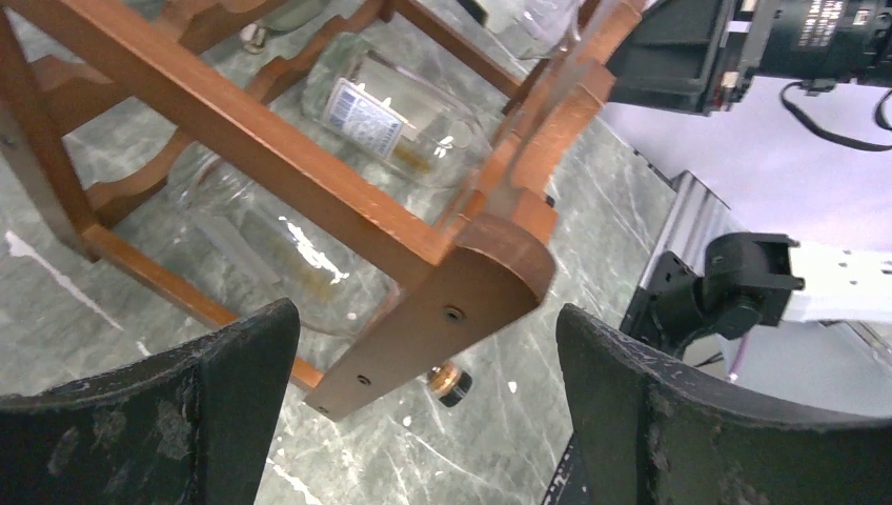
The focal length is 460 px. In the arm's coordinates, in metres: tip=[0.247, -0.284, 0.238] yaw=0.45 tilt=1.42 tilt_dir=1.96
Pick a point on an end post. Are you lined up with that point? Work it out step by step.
End post: pixel (452, 305)
Spot straight below the gripper: (426, 308)
Gap right in the picture ≈ 0.006 m
Gap up in the picture ≈ -0.001 m
Picture right, in the arm's axes = (cos(yaw), sin(yaw)) = (cos(0.45), sin(0.45)) = (0.900, 0.435)
Picture up, in the arm's axes = (-sin(yaw), cos(yaw)) = (-0.435, 0.900)
Move = gap right × picture right + gap up × picture up = 0.006 × (0.900, 0.435) + (-0.001) × (-0.435, 0.900) = (0.006, 0.002) m
Target = tip + move = (0.247, -0.284) + (0.006, 0.002) = (0.253, -0.282) m
Length of the move = √(0.006² + 0.002²) = 0.006 m
Lined up (within 0.02 m)? 0.006 < 0.02, so yes
